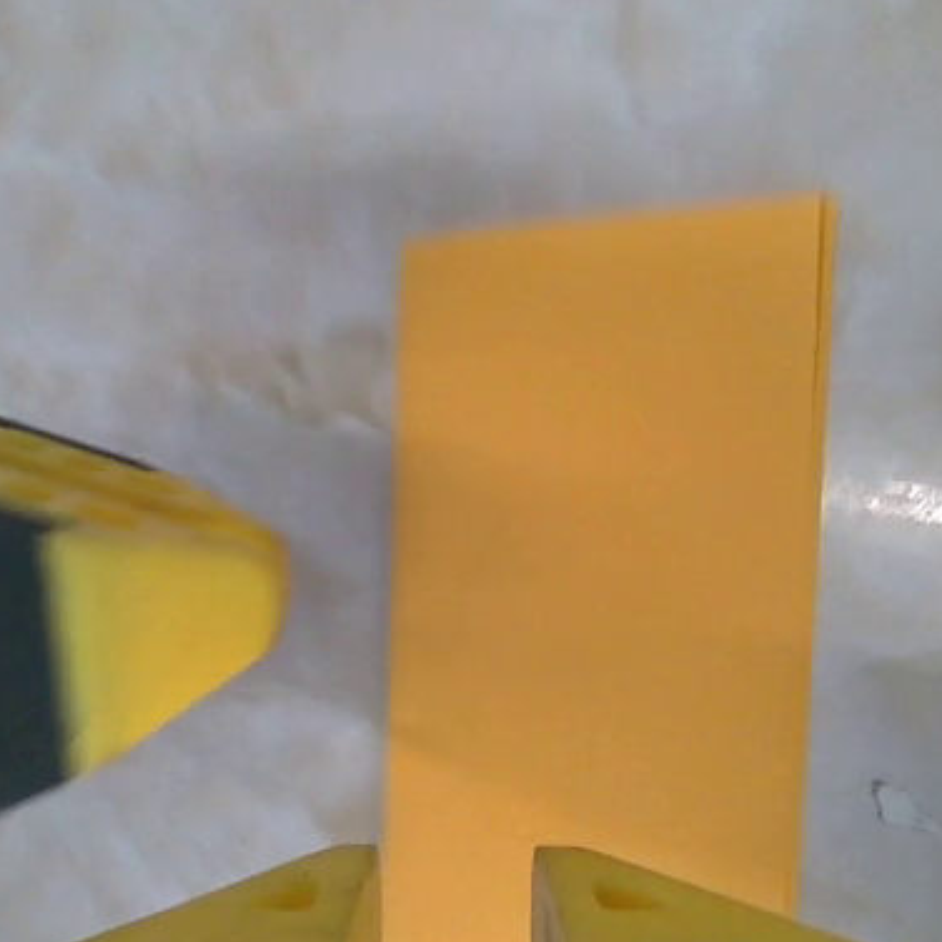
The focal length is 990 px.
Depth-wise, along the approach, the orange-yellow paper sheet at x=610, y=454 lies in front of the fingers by 4.8 in.
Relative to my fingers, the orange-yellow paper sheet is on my right.
